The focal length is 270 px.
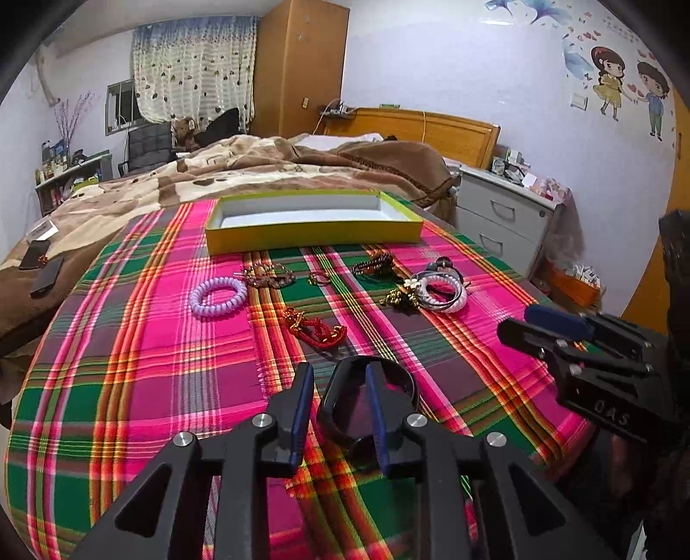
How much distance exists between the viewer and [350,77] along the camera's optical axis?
5.387 ft

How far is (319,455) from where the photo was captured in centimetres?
12.5

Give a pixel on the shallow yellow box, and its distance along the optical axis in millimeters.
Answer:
(311,232), 306 millimeters

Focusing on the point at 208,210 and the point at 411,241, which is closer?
the point at 411,241

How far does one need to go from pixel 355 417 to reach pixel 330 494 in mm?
50

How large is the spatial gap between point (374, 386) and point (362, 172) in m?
1.046

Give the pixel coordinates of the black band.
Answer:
(390, 379)

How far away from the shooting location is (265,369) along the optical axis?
6.62 inches

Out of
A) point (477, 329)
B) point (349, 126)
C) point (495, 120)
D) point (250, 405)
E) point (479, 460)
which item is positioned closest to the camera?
point (479, 460)

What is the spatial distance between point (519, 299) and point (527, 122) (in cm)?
129.1

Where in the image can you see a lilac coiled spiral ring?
(217,297)

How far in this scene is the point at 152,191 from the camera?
700mm

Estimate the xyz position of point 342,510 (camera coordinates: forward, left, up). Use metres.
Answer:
(0.100, 0.000, -0.102)

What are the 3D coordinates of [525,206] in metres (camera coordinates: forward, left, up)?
(0.733, -0.649, 0.335)

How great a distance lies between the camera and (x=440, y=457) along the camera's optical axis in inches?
2.37

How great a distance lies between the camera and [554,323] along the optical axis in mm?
149

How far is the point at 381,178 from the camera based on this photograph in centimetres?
92.6

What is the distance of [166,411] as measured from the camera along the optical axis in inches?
5.07

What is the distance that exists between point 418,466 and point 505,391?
0.142 metres

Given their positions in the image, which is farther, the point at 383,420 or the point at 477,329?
the point at 477,329

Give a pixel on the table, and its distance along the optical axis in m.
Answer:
(129, 387), 0.135 m
